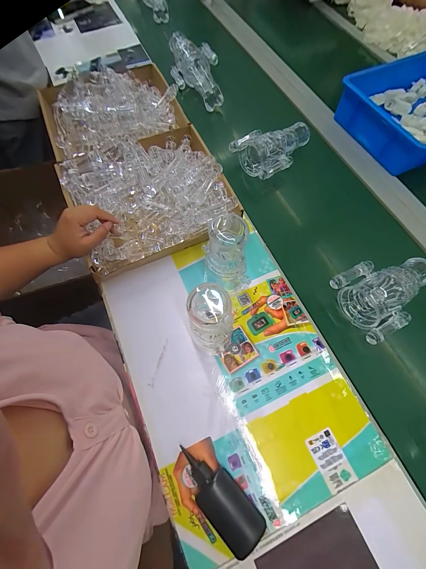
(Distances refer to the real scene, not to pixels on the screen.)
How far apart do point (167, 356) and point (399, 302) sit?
42.2cm

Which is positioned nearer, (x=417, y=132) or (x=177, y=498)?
(x=177, y=498)

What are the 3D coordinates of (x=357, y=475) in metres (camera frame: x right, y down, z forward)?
(0.213, 0.281, 0.360)

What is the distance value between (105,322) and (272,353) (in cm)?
37.1

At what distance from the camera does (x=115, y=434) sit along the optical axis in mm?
289

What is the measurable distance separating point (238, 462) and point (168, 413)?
0.128m

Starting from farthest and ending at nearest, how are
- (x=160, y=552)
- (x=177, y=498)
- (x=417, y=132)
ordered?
(x=417, y=132) > (x=160, y=552) > (x=177, y=498)

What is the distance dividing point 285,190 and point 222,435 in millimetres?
553

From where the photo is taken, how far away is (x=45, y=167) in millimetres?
718

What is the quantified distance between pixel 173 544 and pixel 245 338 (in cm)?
41.2

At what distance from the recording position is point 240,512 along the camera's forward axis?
33.1 cm

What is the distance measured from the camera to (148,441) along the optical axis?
0.378m

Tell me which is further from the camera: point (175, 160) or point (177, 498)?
point (175, 160)

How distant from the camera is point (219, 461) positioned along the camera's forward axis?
366mm

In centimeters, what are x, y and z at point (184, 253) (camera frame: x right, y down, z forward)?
(-5.8, -6.2, 49.8)

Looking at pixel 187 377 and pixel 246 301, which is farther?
pixel 246 301

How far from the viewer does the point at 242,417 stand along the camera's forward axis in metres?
0.388

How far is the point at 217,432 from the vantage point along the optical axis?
0.380 metres

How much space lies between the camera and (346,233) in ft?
2.177

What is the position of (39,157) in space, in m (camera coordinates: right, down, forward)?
(-0.495, -0.360, 0.695)

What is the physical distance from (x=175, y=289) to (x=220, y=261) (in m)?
0.137

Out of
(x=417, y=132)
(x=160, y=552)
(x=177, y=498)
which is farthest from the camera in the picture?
(x=417, y=132)

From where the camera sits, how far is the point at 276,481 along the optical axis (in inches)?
14.15
